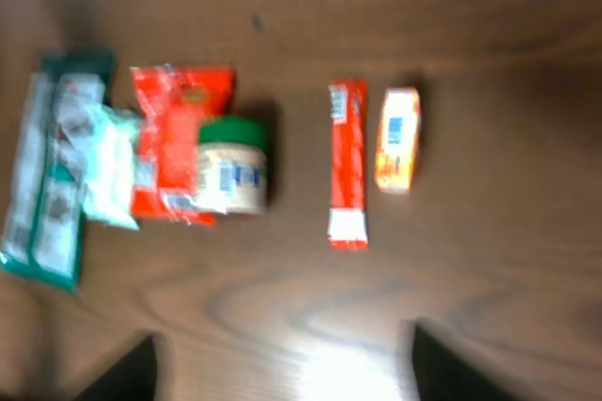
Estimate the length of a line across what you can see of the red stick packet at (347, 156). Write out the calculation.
True span ≈ 15.7 cm
Edge pixels: (347, 79), (347, 249)
Apparent span = 249 - 79 = 170 px
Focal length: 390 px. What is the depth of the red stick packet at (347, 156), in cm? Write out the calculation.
Distance = focal length · true span / apparent span = 390 · 15.7 / 170 = 36.0 cm
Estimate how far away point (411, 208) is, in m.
0.341
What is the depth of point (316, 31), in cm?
38.4
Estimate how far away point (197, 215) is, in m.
0.403
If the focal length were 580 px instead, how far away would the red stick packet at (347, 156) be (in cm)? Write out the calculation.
Distance = focal length · true span / apparent span = 580 · 15.7 / 170 = 53.6 cm
